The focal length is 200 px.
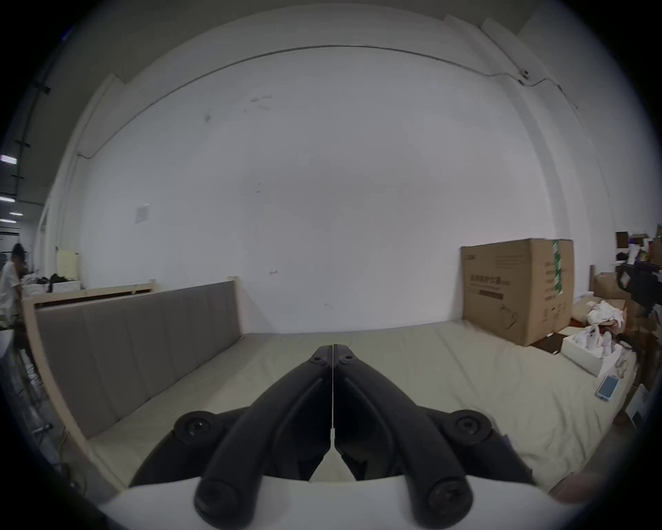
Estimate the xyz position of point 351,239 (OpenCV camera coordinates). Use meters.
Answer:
(0.118, -0.159, 1.159)

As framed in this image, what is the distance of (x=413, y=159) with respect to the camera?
3.710ft

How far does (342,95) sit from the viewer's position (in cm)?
114.3

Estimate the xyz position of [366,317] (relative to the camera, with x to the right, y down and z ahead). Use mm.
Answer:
(216, 316, 1161)

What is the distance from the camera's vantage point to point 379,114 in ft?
3.72

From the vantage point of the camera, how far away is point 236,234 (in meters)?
1.19

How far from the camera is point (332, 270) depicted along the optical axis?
45.93 inches

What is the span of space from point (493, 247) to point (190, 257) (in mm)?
1943

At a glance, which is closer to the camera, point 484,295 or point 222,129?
point 484,295

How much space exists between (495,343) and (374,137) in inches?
55.69

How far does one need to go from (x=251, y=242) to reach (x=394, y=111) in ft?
4.63

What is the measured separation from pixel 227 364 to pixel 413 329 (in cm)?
100.6

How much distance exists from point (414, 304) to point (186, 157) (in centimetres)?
212.1

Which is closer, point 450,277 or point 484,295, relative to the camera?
point 484,295

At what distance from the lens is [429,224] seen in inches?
44.73

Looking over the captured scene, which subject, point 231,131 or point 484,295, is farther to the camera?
point 231,131

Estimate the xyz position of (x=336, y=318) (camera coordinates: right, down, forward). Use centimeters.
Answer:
(3.3, 31.9, 116.9)

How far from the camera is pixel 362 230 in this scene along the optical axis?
1155mm

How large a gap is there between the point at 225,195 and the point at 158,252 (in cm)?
80.4

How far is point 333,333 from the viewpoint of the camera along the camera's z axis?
1.12 metres

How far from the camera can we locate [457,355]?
0.66m
